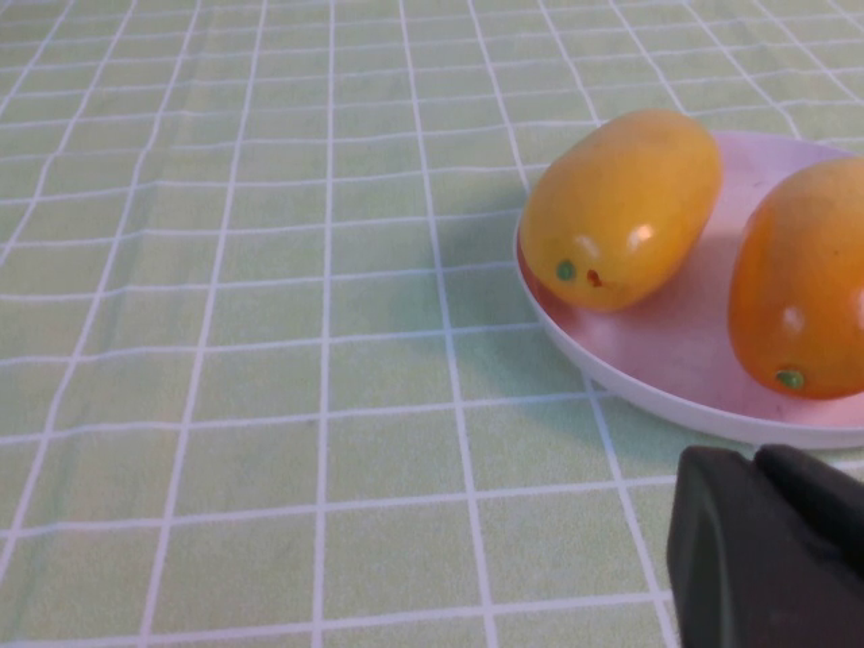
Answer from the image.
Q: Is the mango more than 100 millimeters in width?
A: no
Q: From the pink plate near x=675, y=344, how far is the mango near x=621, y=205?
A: ~62 millimeters
